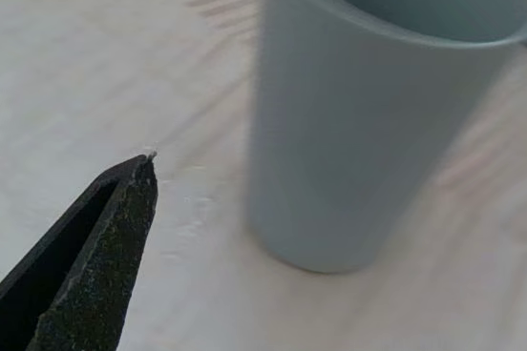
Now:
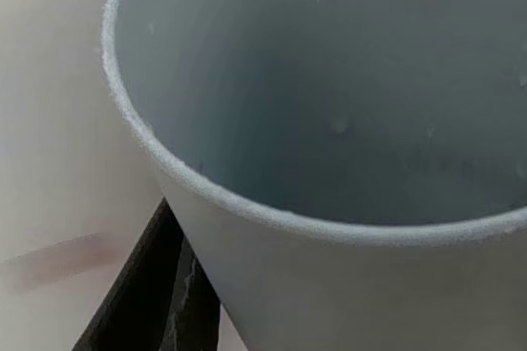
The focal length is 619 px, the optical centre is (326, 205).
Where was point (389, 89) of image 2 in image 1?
out of view
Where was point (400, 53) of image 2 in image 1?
out of view
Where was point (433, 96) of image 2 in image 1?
out of view
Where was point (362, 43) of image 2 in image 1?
out of view
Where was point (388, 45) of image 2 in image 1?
out of view
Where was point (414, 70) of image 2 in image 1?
out of view
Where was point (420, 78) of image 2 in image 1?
out of view
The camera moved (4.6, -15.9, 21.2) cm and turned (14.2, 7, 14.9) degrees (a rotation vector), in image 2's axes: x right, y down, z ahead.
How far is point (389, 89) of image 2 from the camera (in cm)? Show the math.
In image 1: out of view, so can't triangulate
Depth ≈ 12.8 cm
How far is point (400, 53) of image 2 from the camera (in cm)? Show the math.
In image 1: out of view, so can't triangulate
Depth ≈ 12.2 cm
